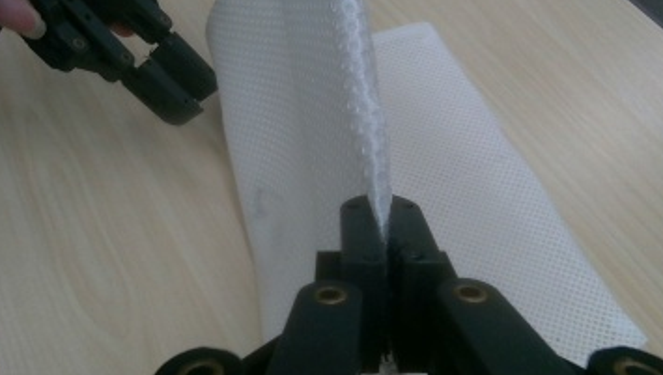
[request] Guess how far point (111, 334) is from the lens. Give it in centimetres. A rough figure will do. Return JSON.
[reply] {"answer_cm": 23}
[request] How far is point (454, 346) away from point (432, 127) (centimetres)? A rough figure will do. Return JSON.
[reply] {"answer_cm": 27}
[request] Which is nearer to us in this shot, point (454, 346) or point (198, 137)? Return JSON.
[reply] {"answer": "point (454, 346)"}
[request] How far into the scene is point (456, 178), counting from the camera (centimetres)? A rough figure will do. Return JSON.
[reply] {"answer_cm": 29}
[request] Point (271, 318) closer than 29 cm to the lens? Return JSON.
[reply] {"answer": true}
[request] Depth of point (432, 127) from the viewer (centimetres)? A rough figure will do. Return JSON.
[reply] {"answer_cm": 31}
